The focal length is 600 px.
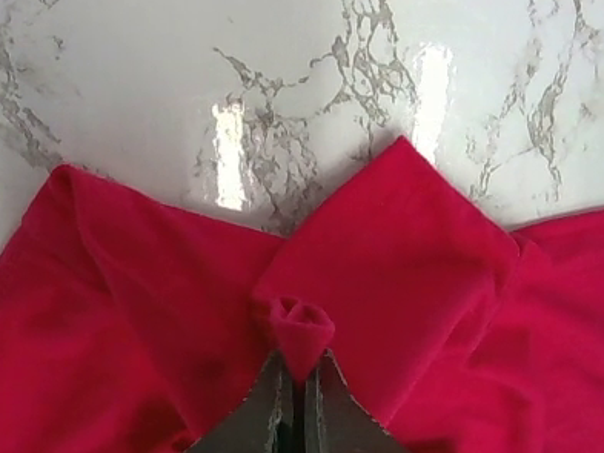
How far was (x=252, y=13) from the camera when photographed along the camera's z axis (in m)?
0.172

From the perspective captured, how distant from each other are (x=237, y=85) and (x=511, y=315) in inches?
6.12

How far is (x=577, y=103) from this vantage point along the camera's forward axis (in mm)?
232

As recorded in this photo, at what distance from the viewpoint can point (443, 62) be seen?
0.662 ft

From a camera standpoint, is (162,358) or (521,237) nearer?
(162,358)

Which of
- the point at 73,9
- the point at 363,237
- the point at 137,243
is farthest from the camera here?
the point at 363,237

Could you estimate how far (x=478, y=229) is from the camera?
0.223m

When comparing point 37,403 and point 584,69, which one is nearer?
point 37,403

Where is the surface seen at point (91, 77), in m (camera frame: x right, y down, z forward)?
(-0.055, -0.039, 0.161)

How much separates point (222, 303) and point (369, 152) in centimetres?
6.9

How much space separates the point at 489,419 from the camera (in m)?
0.275

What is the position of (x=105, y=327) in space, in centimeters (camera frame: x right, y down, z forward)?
(-6.1, 3.1, 18.4)

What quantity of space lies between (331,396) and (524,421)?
0.210 metres

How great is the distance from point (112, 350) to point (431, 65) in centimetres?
13.7

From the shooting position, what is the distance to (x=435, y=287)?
0.721 feet

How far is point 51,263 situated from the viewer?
171mm

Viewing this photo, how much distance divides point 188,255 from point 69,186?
0.129 feet

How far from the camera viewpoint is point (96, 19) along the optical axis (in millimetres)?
157

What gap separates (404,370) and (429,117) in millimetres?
90

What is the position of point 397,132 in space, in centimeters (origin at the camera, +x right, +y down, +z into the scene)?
(3.2, -3.1, 20.5)

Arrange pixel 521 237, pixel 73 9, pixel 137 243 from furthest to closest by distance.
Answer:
1. pixel 521 237
2. pixel 137 243
3. pixel 73 9

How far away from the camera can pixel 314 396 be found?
10.5 cm

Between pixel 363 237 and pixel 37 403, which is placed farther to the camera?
pixel 363 237
